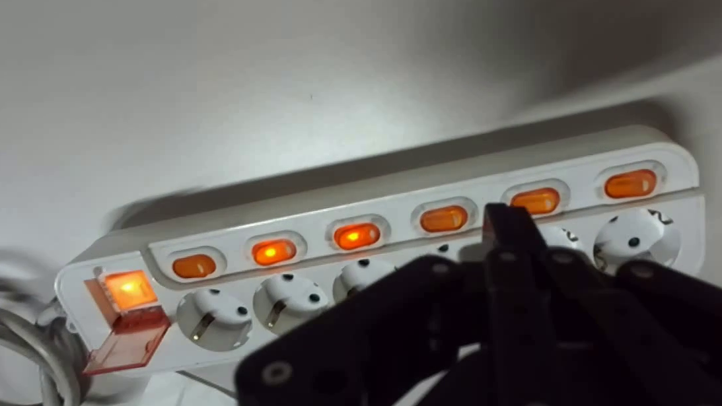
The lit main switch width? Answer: Somewhere near 2.2 cm.
